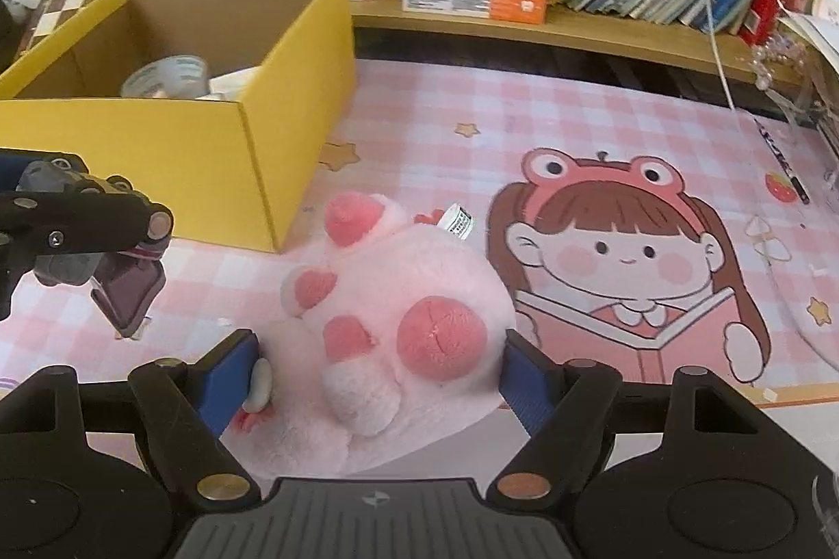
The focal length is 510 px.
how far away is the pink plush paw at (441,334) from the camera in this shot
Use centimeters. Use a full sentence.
From the lens, the pink plush paw at (441,334) is about 11.5 centimeters away.
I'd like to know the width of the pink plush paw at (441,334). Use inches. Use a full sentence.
The pink plush paw at (441,334) is roughly 0.8 inches across.
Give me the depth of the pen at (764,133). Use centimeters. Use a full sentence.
The distance from the camera to the pen at (764,133) is 40.7 centimeters.
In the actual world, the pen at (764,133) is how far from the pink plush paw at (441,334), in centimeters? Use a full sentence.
The estimated distance from the pink plush paw at (441,334) to the pen at (764,133) is 49.9 centimeters.
